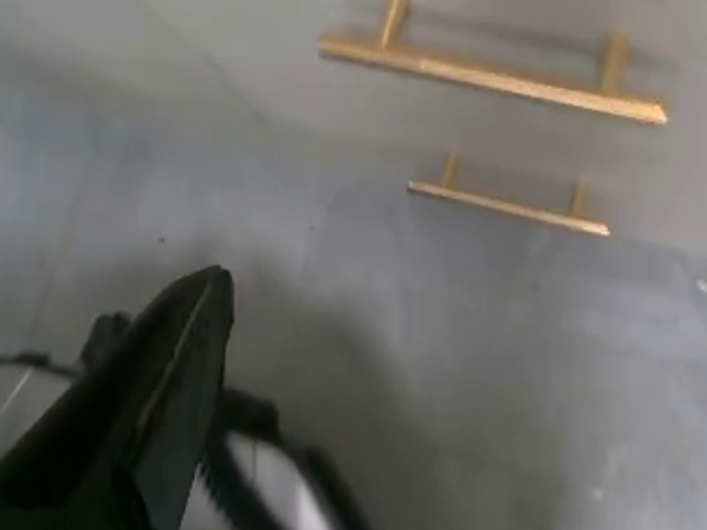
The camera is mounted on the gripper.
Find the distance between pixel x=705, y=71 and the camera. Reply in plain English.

319 mm.

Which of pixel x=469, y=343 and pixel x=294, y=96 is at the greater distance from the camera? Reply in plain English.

Pixel x=469, y=343 is further away.

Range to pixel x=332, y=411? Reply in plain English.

That's 749 mm.

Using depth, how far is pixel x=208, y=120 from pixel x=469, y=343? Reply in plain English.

323 mm or so.

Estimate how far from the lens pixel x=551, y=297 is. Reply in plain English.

The depth is 701 mm.

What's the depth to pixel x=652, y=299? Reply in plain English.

Maybe 672 mm.

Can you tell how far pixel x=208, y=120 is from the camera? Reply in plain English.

About 597 mm from the camera.

